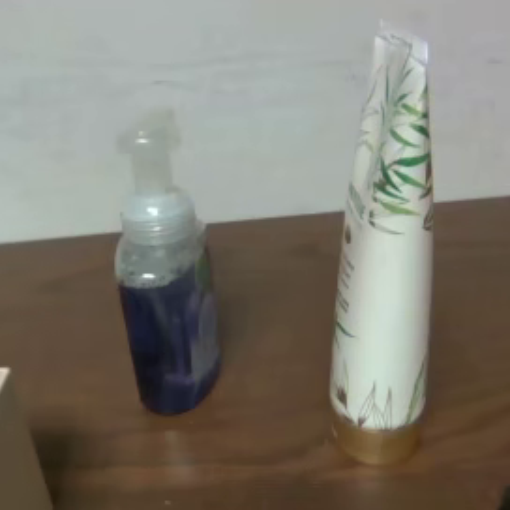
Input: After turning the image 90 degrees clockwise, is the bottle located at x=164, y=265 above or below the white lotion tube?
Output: Above.
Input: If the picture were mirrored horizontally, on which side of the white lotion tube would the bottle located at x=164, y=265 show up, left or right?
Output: Right.
